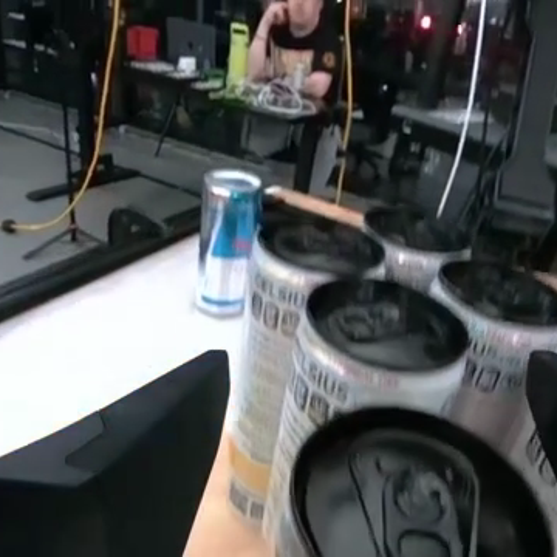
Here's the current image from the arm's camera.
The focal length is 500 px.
How far does the black-topped can located at (423, 245) sit from the gripper fingertips? Tell me briefly. Roughly 4.9 in.
How far does the silver can located at (310, 252) sit from the gripper fingertips? Tell me briefly. Roughly 3.6 in.
How far does the silver-and-blue can located at (234, 186) sit from the gripper fingertips? Tell me briefly. Roughly 14.6 in.
